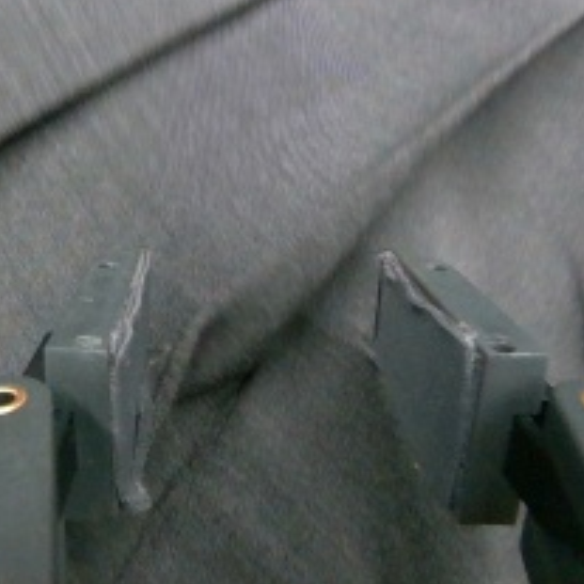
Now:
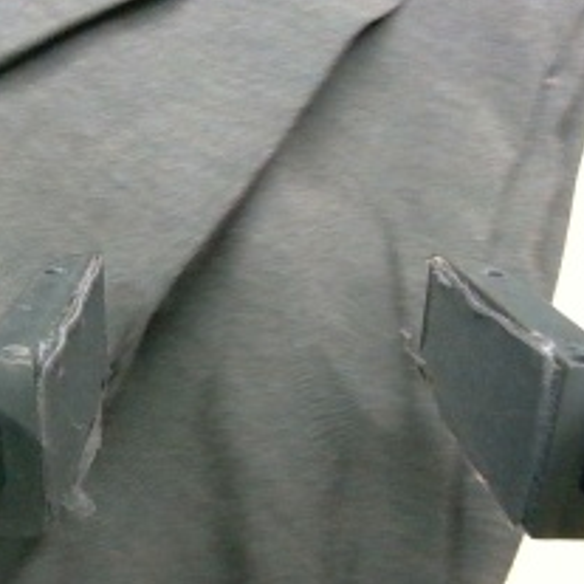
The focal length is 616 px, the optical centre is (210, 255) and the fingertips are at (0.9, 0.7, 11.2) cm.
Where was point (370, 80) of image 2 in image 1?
[566, 89]
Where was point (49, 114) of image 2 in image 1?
[222, 86]
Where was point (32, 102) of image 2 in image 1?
[209, 71]
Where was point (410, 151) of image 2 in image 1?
out of view
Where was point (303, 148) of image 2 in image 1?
[488, 155]
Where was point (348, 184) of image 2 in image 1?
[534, 205]
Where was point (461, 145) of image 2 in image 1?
out of view
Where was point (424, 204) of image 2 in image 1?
out of view
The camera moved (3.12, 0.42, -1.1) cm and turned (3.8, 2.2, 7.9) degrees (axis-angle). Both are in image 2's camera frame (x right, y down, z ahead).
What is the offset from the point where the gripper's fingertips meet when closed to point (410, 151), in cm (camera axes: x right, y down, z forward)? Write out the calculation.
In image 1: out of view, so can't triangulate
Estimated depth ≈ 16.6 cm
Right of the camera = (x − centre x) × depth / focal length = (410 − 210) × 16.6 / 616 = 5.4 cm
Down from the camera = (y − centre y) × depth / focal length = (151 − 255) × 16.6 / 616 = -2.8 cm
From the fingertips = (right, down, depth) − fingertips = (5.4, -2.8, 16.6) − (0.9, 0.7, 11.2) = (4.5, -3.5, 5.4) cm
Is that point where the fingertips would close? no
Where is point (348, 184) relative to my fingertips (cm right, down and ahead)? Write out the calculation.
In image 1: (534, 205)
Lens distortion: small
Without the rotation = (534, 205) rotated by (-3.8, -2.2, -7.9) degrees = (496, 205)
Parallax in x = 496 − 348 = 148 px
Pixels from centre = 496 − 210 = 286 px
Depth = (focal length × move right − pixels from centre × move ahead) / parallax = (616 × 3.12 − 286 × (-1.1)) / 148 = (1921.92 − (-314.6)) / 148 = 2236.52 / 148 = 15.1 cm
Right of the camera = (x − centre x) × depth / focal length = (348 − 210) × 15.1 / 616 = 3.4 cm
Down from the camera = (y − centre y) × depth / focal length = (184 − 255) × 15.1 / 616 = -1.7 cm
From the fingertips = (right, down, depth) − fingertips = (3.4, -1.7, 15.1) − (0.9, 0.7, 11.2) = (2.5, -2.4, 3.9) cm
Is that point where the fingertips would close? no
